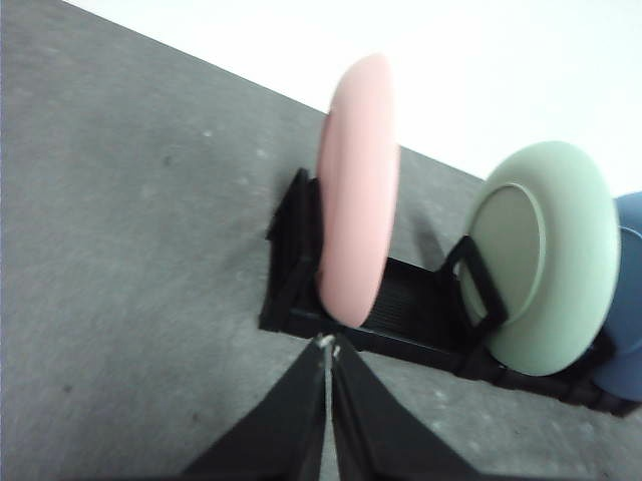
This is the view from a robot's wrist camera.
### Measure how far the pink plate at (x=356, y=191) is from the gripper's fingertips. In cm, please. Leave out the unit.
15.2

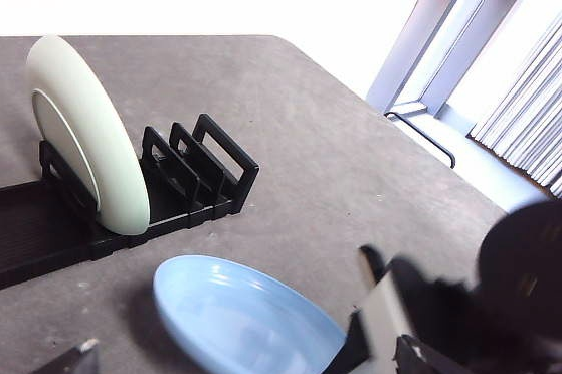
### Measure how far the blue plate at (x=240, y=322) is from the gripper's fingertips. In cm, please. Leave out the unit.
33.3

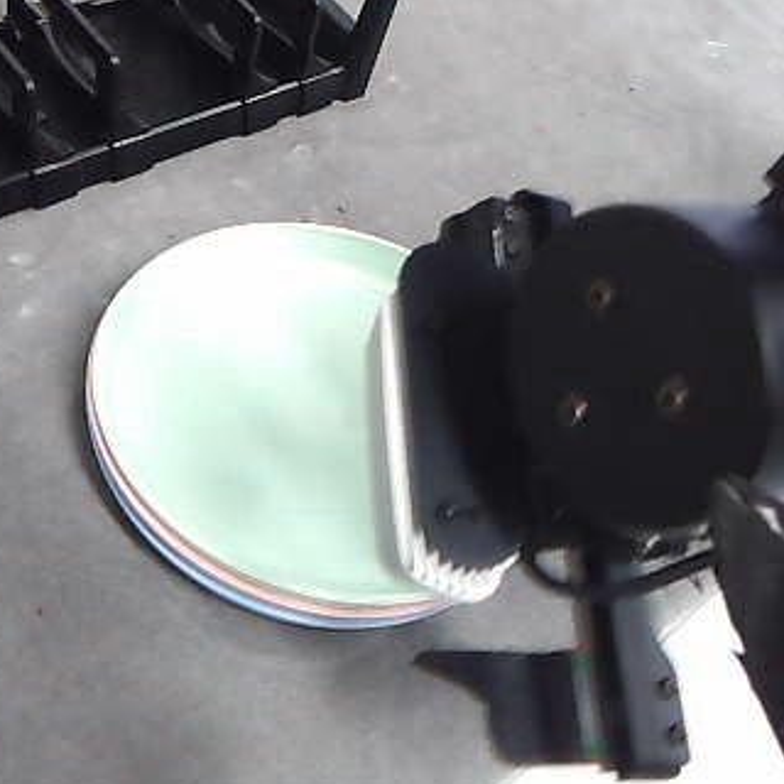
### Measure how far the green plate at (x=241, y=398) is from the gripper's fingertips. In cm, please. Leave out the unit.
37.4

